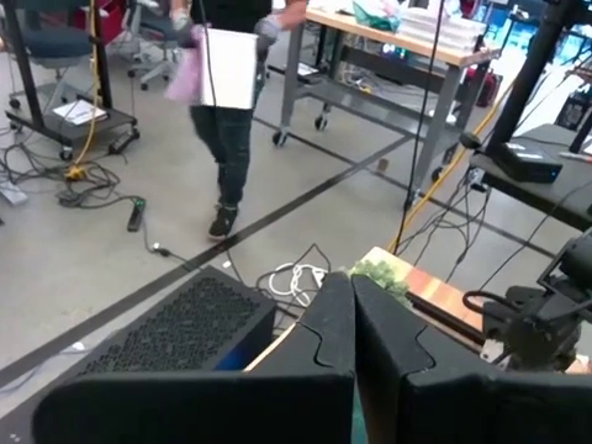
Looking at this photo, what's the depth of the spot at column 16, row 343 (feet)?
About 5.1 feet.
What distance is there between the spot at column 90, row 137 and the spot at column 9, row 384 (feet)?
About 5.6 feet.
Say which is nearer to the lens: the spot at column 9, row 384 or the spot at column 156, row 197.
The spot at column 9, row 384.
